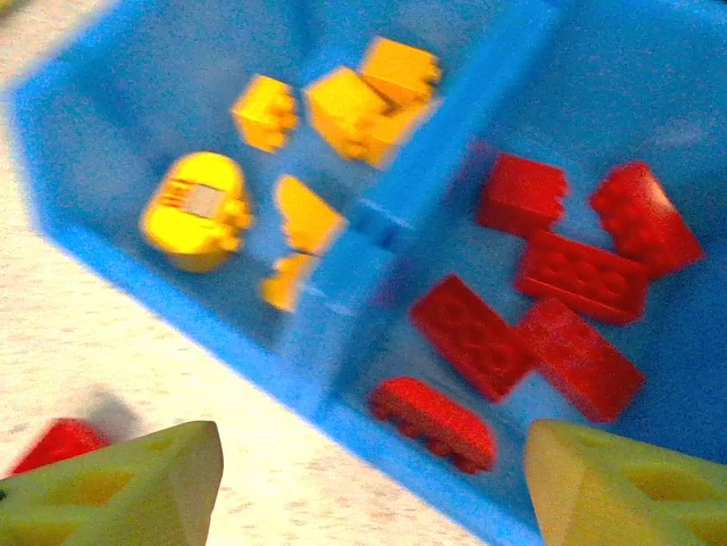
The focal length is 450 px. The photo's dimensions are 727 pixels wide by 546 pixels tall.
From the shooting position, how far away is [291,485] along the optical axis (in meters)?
0.23

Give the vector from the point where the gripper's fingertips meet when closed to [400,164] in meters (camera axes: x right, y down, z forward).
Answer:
(0.011, -0.075, 0.066)

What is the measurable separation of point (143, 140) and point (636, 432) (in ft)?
0.92

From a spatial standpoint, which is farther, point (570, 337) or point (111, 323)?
point (111, 323)

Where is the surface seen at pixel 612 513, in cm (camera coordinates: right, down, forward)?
(3.5, 3.3, 6.2)

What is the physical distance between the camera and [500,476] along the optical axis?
8.77 inches

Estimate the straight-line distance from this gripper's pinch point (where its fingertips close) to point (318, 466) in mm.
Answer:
152

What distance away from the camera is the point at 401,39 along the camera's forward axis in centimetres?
27.9

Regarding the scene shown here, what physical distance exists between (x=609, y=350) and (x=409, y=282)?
110 mm

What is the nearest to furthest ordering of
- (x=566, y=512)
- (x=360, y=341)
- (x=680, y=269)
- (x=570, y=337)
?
(x=566, y=512), (x=360, y=341), (x=570, y=337), (x=680, y=269)

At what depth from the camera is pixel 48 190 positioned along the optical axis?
0.645 feet

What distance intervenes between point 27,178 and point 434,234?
182 millimetres

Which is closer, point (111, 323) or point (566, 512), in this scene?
point (566, 512)

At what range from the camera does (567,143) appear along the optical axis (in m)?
0.27

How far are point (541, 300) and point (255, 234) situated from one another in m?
0.17

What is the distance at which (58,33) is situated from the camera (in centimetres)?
32.8

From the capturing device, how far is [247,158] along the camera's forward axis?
28.8cm

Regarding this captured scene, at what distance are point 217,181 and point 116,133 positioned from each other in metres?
0.05

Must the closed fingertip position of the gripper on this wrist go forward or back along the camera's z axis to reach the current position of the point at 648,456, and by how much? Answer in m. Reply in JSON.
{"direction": "back", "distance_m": 0.021}

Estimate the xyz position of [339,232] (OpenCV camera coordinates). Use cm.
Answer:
(-0.9, -1.5, 14.9)

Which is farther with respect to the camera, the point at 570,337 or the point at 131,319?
the point at 131,319

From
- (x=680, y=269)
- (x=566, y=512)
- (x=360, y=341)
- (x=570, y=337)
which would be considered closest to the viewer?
(x=566, y=512)

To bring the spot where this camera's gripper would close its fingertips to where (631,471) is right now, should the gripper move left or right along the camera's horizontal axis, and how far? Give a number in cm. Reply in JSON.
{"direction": "right", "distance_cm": 4.1}

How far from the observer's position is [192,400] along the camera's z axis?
0.24 m

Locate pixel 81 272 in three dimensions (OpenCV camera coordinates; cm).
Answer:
(-17.0, -0.3, 26.4)

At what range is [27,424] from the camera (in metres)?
0.23
